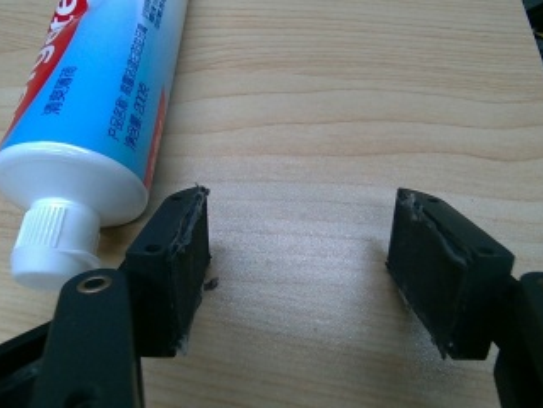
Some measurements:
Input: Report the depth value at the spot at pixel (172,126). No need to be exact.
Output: 0.13 m
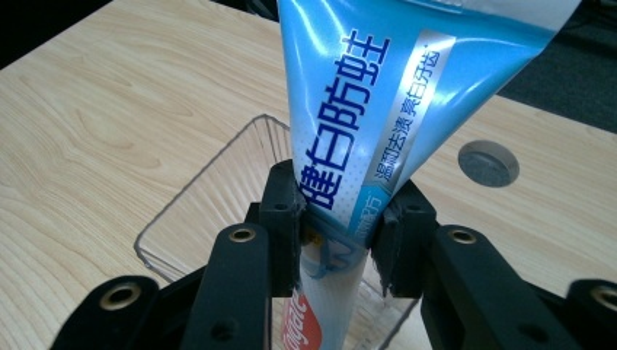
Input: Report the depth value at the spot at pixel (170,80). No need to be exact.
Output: 0.36 m
